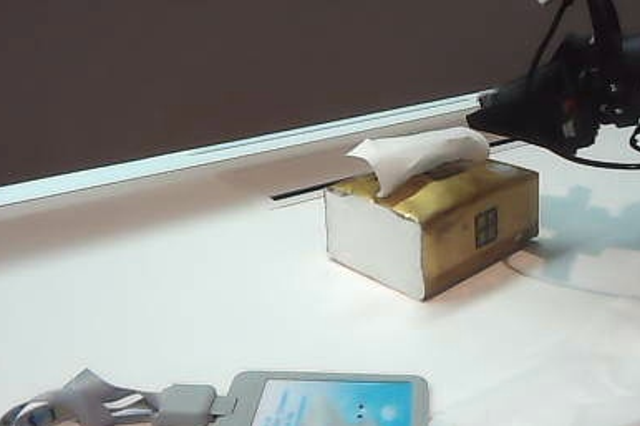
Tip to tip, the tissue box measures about 17 cm.
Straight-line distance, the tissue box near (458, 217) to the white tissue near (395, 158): 6 cm.
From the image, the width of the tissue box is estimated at 9 cm.
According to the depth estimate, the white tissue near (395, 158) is 52 cm from the camera.
